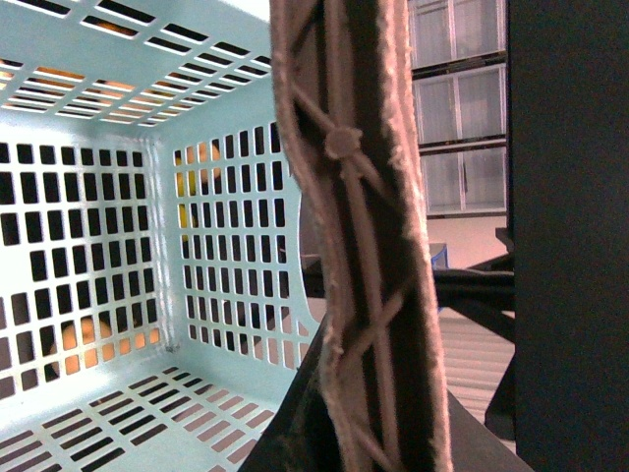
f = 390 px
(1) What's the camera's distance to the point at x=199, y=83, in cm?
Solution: Maybe 24.3 centimetres.
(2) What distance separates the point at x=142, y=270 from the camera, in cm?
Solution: About 34.1 centimetres from the camera.
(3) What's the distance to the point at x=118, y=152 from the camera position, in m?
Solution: I'd say 0.328 metres.
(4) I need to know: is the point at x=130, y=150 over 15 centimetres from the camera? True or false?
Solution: True
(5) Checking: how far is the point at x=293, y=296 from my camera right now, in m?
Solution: Maybe 0.289 metres.
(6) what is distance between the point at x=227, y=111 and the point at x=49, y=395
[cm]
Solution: About 24.5 centimetres.
